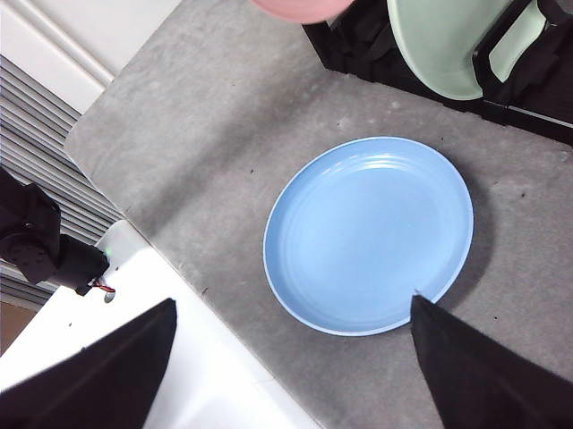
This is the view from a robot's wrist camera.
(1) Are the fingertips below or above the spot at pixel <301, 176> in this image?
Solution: Below
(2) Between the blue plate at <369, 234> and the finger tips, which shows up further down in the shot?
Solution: The finger tips
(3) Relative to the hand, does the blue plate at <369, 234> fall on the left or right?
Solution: Right
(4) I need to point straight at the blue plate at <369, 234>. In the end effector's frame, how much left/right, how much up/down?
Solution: Right 0.071 metres, down 0.085 metres
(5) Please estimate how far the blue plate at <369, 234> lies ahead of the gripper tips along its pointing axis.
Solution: 0.245 metres
